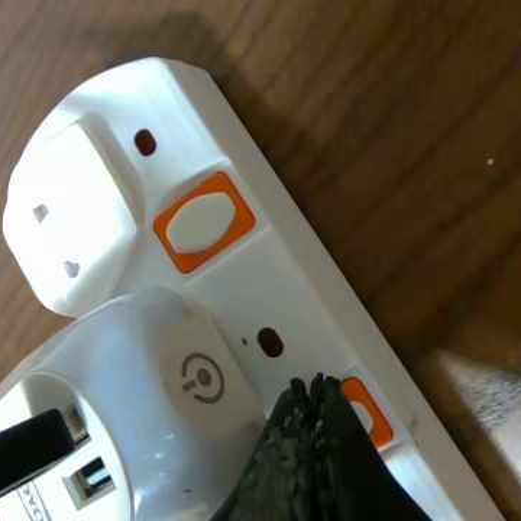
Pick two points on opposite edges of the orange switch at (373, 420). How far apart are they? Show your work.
Real span ≈ 1.6 cm
Endpoints: (349, 378), (387, 444)
Span in pixels = √((387 − 349)² + (444 − 378)²) = 76 px
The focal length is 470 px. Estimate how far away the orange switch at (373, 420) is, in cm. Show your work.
Depth = focal length × real span / span in pixels = 470 × 1.6 / 76 = 9.9 cm
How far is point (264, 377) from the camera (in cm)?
10.5
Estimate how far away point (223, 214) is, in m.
0.107
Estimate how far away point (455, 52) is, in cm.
10.1
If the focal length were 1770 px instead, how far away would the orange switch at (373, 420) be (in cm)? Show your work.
Depth = focal length × real span / span in pixels = 1770 × 1.6 / 76 = 37.3 cm
